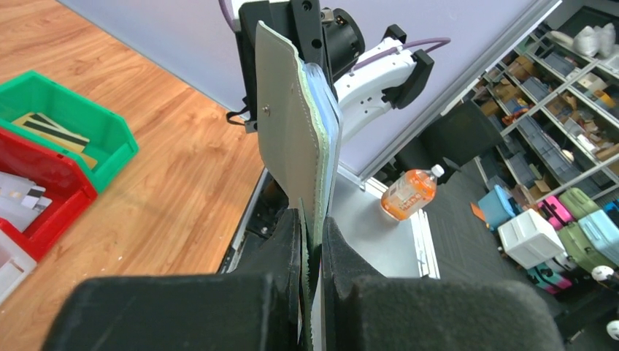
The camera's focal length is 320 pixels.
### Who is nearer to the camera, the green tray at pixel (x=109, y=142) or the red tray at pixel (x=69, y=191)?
The red tray

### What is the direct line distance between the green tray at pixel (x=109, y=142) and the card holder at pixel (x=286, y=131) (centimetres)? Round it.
52 centimeters

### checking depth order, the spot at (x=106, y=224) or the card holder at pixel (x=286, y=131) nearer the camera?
The card holder at pixel (x=286, y=131)

